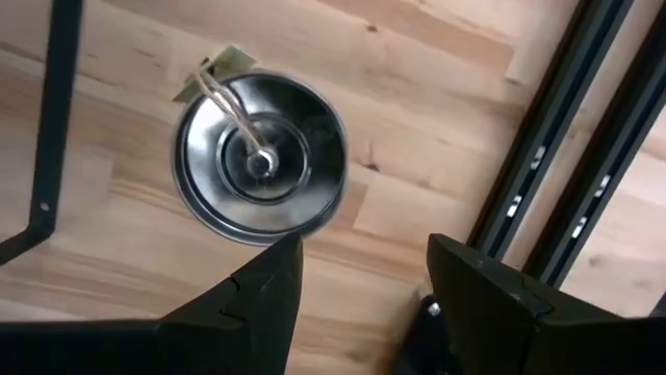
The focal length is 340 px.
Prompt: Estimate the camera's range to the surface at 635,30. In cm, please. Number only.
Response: 22

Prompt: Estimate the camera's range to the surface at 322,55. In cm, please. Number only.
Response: 21

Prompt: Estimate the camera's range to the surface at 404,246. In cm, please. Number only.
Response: 26

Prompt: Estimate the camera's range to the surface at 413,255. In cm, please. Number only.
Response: 26

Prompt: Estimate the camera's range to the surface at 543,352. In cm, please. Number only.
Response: 6

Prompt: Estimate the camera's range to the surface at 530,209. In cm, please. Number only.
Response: 25

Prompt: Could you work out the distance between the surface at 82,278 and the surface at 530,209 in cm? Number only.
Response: 34

